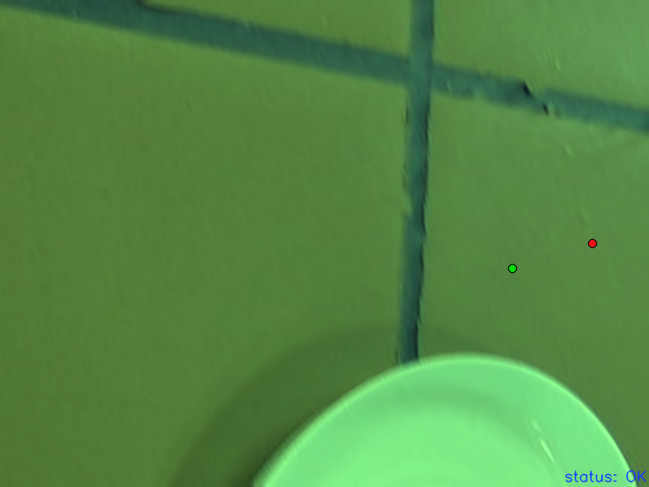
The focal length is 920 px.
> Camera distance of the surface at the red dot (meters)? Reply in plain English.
Roughly 0.36 metres.
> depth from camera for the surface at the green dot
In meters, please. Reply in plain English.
The camera is 0.34 metres from the surface at the green dot.
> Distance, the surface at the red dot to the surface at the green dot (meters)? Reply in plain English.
roughly 0.04 metres
